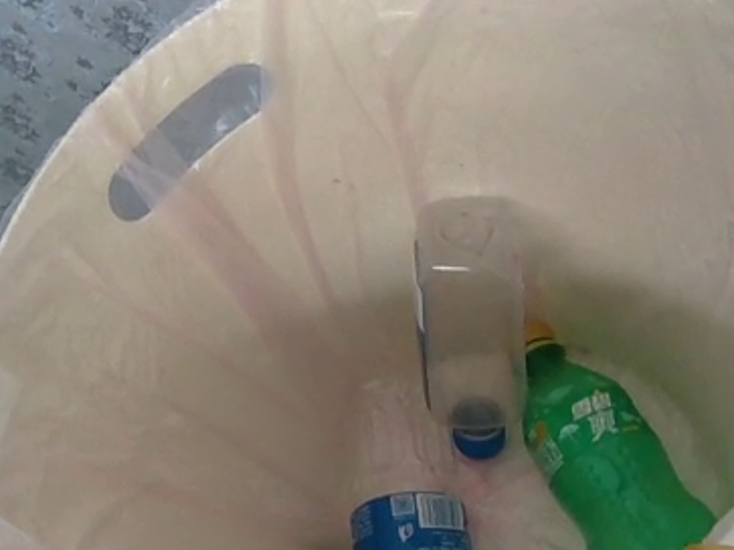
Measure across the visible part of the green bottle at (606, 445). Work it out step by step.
Actual span ≈ 5.8 cm
Endpoints: (550, 486), (644, 419)
Apparent span = √((644 - 550)² + (486 - 419)²) = 115 px
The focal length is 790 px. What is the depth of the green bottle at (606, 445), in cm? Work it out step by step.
Distance = focal length · actual span / apparent span = 790 · 5.8 / 115 = 39.8 cm
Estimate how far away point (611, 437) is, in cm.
38.9
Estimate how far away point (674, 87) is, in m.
0.255
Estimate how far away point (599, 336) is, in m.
0.436
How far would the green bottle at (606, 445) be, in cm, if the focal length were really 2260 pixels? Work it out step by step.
Distance = focal length · actual span / apparent span = 2260 · 5.8 / 115 = 114.0 cm
